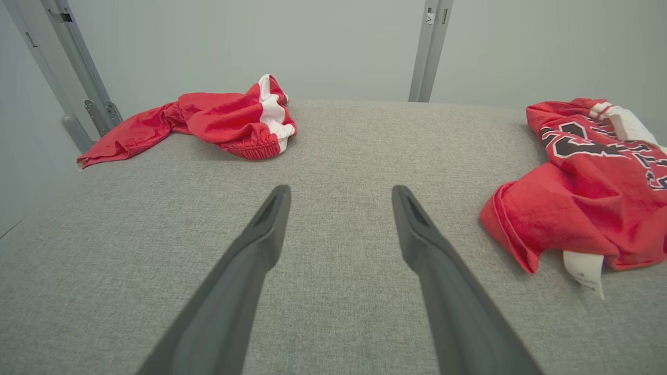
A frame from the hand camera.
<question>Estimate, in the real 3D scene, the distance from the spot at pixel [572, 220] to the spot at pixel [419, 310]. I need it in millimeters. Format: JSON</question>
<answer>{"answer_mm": 128}</answer>
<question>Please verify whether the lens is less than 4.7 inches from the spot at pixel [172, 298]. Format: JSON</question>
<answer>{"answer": false}</answer>
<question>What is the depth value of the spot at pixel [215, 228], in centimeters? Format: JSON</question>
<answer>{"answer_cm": 21.4}</answer>
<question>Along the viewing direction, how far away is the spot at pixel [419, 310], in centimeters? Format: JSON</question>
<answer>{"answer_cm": 17.0}</answer>
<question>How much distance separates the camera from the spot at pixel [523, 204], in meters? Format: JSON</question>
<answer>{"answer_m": 0.201}</answer>
